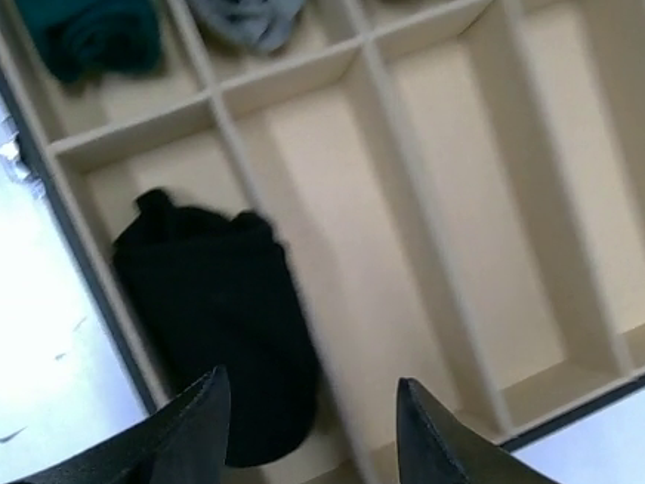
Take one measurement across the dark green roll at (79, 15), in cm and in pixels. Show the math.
Actual size ~ 4.1 cm
Endpoints: (26, 23), (153, 6)
Apparent size = sqrt((153 - 26)**2 + (23 - 6)**2) = 128 px
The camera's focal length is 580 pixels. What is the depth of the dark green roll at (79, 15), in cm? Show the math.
Depth = focal length * actual size / apparent size = 580 * 4.1 / 128 = 18.6 cm
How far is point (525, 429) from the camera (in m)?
0.23
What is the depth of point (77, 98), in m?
0.23
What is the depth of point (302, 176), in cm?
25.0
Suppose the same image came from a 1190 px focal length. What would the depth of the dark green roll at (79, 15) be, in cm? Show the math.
Depth = focal length * actual size / apparent size = 1190 * 4.1 / 128 = 38.1 cm
